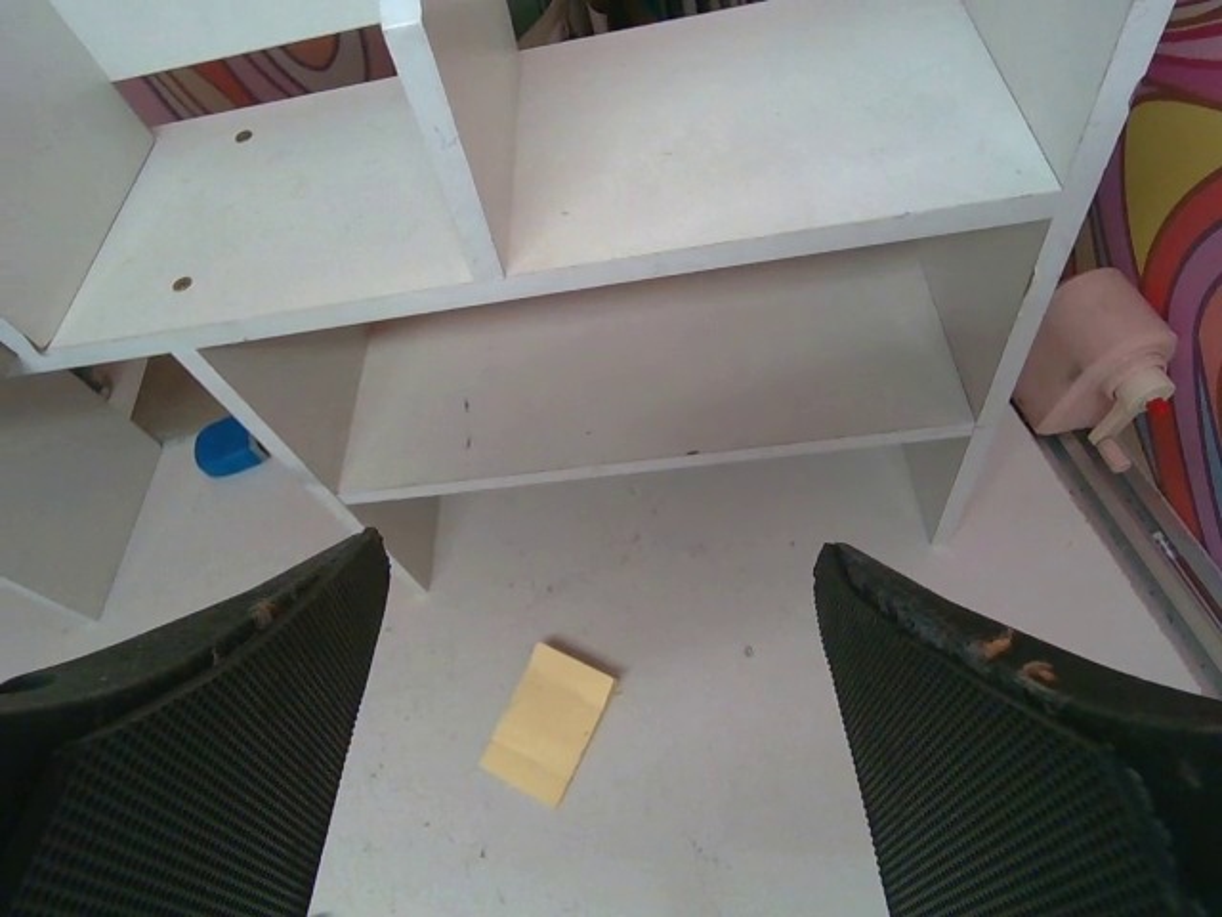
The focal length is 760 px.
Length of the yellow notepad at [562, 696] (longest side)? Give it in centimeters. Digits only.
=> 7.4
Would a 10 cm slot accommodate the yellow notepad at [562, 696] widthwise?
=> Yep
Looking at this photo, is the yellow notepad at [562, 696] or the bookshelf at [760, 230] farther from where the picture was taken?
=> yellow notepad
